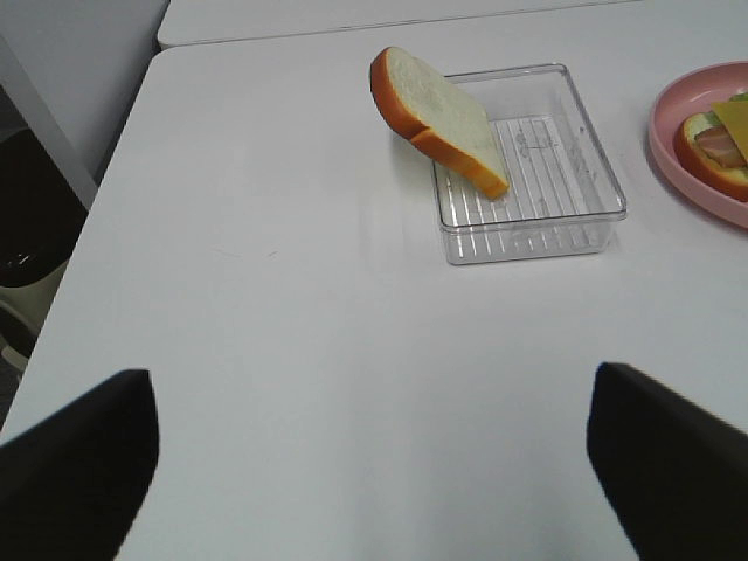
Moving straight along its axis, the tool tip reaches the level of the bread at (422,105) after 35.2 cm.
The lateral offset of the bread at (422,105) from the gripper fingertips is 4.4 cm to the right.
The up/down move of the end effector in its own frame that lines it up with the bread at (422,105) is 2.2 cm up.
